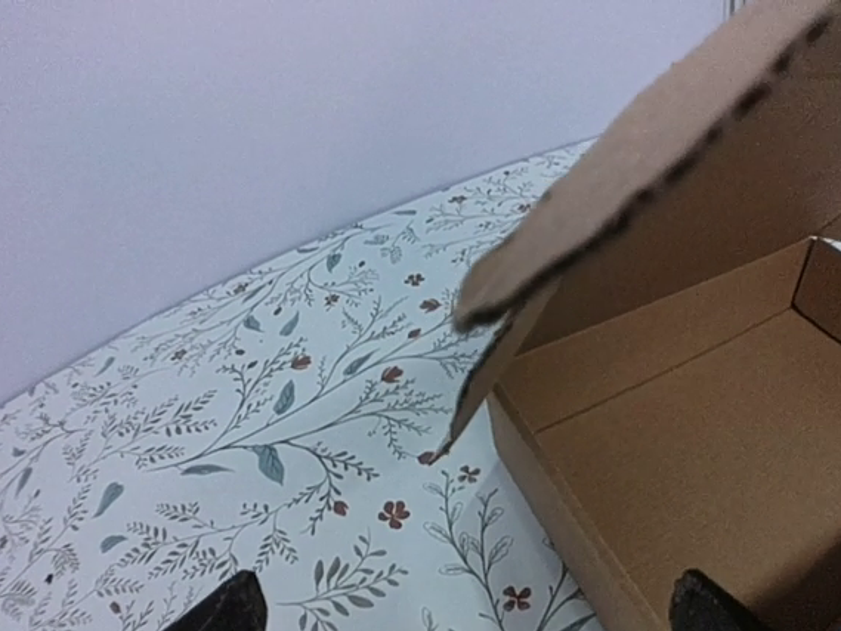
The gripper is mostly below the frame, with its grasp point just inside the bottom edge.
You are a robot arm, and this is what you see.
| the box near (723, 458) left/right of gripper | right |
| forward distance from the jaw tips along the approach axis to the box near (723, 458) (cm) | 13.7 |
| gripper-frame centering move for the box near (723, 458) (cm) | right by 13.9 / down by 7.2 |
